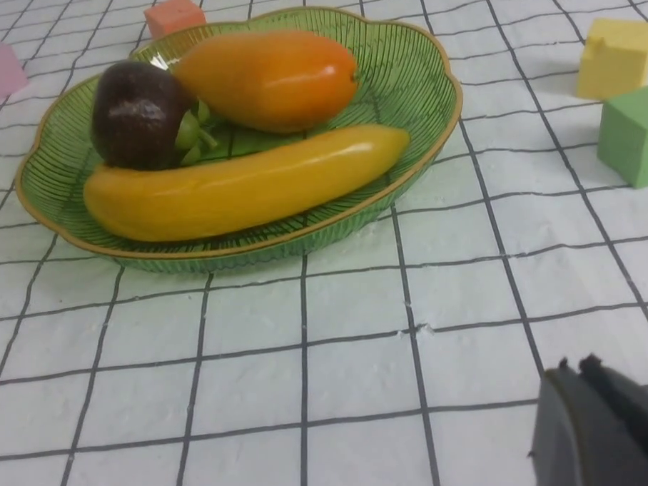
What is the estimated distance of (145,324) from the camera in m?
0.305

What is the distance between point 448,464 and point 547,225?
0.442 ft

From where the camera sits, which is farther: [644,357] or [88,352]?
[88,352]

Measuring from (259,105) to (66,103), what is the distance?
0.423ft

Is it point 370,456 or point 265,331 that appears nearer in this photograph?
point 370,456

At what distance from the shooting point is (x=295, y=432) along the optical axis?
0.818ft

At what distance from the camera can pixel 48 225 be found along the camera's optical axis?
321 millimetres

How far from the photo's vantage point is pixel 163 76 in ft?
1.211

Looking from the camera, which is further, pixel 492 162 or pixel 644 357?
pixel 492 162

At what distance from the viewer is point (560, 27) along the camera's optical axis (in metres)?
0.453

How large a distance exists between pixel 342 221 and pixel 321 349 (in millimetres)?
56

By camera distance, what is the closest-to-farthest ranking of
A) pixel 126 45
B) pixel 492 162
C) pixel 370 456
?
1. pixel 370 456
2. pixel 492 162
3. pixel 126 45

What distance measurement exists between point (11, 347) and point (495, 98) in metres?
0.304

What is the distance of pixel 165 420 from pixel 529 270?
0.171 meters

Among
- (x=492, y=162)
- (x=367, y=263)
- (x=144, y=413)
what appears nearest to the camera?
(x=144, y=413)

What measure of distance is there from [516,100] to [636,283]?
0.520 ft

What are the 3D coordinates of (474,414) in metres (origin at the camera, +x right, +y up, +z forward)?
(0.057, -0.065, 0.243)

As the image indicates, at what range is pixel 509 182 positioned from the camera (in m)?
0.339

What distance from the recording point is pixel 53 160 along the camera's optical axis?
383mm

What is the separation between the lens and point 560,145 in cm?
35.5

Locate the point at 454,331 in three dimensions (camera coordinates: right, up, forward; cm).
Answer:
(5.5, -3.8, 27.3)

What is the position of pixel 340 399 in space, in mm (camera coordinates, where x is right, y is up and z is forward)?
(6, -62, 257)

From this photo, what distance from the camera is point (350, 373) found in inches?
10.45
